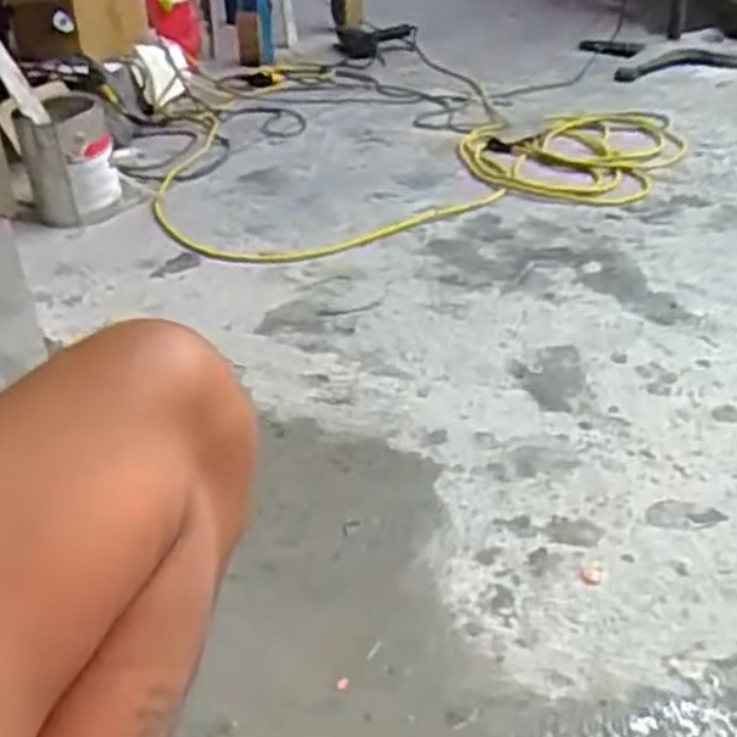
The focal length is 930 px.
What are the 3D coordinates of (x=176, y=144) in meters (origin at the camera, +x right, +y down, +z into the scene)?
(-0.435, -0.507, 2.073)

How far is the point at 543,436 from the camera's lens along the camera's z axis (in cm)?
108.6

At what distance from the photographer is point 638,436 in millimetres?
1064

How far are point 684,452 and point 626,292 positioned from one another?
379mm

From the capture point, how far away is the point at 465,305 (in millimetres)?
1361

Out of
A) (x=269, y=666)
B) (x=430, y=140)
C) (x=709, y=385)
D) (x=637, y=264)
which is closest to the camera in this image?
(x=269, y=666)

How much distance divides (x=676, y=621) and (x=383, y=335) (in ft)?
1.907

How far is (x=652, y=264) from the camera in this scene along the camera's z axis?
4.663 ft

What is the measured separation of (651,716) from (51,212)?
1373 mm

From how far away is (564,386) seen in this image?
3.851 feet

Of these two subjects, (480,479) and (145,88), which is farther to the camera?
(145,88)

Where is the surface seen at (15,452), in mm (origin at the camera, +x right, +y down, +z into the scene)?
(-157, 37, 410)

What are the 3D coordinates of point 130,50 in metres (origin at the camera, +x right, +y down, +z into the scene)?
(-0.580, -0.777, 2.230)

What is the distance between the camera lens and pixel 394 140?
6.698 feet

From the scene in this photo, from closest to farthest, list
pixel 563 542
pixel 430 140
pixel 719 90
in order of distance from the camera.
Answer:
pixel 563 542 → pixel 430 140 → pixel 719 90

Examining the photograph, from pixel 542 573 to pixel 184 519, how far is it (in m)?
0.534

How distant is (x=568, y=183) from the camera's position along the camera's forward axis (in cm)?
177.0

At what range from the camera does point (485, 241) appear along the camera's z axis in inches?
61.12

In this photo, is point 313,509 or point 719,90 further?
point 719,90

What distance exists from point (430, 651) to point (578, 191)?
1.135 m

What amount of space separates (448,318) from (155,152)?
1003 mm

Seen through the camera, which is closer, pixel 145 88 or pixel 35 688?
pixel 35 688

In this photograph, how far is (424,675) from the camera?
794 millimetres
